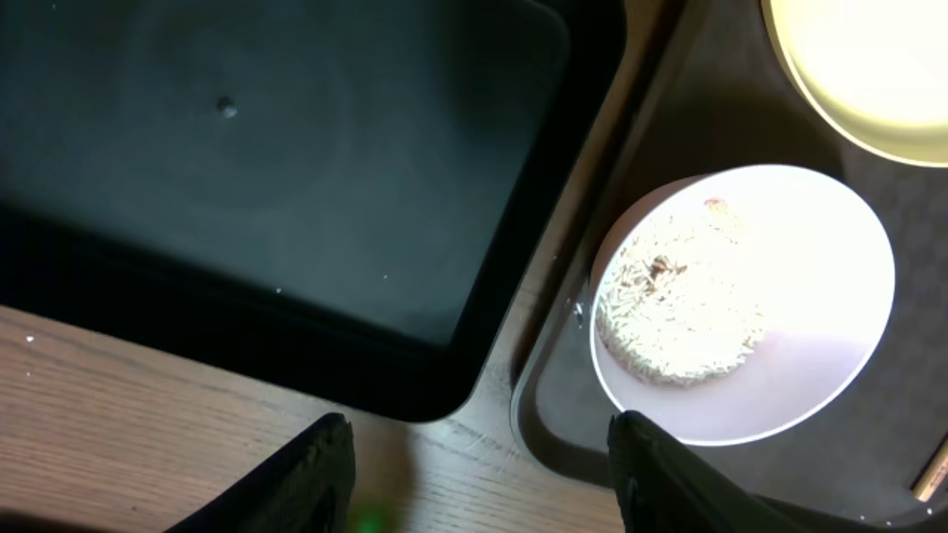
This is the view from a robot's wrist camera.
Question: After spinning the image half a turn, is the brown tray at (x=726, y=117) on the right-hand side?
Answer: no

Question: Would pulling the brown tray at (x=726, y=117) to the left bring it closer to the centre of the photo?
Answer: yes

